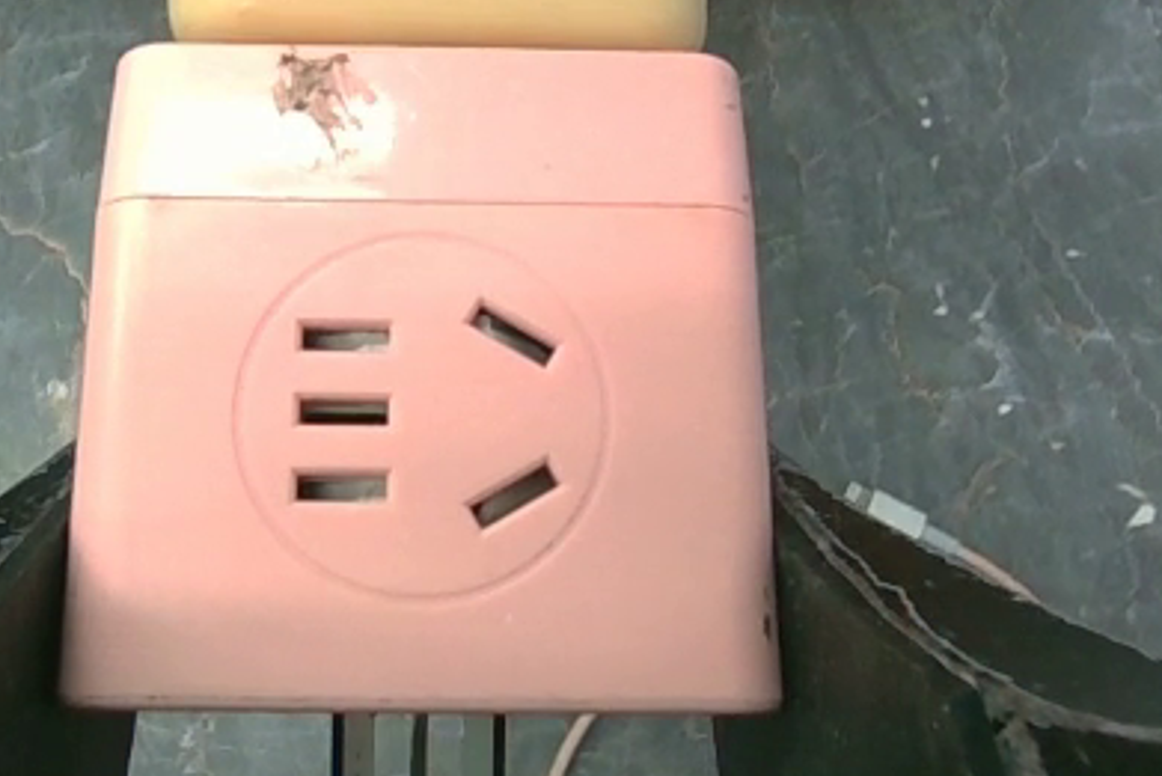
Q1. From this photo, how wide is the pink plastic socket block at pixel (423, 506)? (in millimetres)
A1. approx. 56 millimetres

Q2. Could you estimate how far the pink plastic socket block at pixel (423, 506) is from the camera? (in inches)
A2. approx. 4.1 inches

